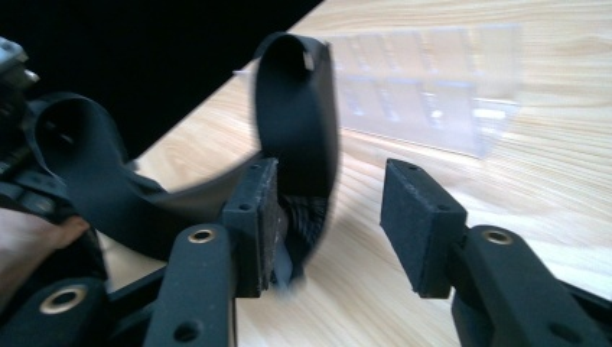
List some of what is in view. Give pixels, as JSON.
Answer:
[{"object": "strap", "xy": [296, 109]}]

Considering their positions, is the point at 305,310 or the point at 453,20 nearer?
the point at 305,310

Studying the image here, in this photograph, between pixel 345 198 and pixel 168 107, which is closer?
pixel 345 198

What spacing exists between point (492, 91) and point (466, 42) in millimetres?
48

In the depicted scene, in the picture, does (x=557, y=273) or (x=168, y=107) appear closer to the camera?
(x=557, y=273)

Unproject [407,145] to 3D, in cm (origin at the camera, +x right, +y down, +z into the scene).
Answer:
(8.8, -2.4, 27.0)

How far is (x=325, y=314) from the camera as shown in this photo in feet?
0.680

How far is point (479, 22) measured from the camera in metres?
0.356

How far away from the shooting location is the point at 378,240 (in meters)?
0.224

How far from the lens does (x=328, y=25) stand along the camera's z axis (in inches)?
22.07

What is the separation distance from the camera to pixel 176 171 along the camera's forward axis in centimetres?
43.8

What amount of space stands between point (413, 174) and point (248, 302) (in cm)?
19.2

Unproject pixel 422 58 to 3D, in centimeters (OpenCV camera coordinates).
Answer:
(10.3, -10.1, 27.6)

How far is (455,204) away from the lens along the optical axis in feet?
0.251

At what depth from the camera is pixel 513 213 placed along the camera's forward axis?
19.4 cm

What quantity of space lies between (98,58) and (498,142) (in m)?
0.793

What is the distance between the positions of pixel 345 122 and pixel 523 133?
14.9 cm

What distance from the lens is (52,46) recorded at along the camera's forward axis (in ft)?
2.126
